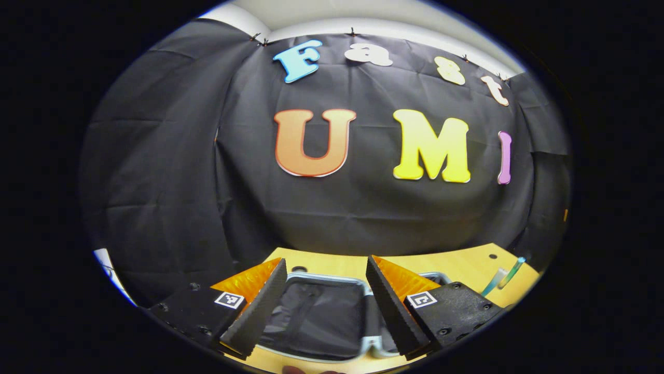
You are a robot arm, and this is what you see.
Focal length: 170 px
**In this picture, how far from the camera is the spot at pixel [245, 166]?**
That's 60.7 cm.

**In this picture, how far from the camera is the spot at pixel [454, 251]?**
That's 56.0 cm.

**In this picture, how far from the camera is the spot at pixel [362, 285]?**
That's 35.5 cm.

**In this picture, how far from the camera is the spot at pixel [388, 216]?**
That's 57.7 cm.

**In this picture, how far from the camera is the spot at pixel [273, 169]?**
That's 61.5 cm.

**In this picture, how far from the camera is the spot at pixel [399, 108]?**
That's 52.9 cm.

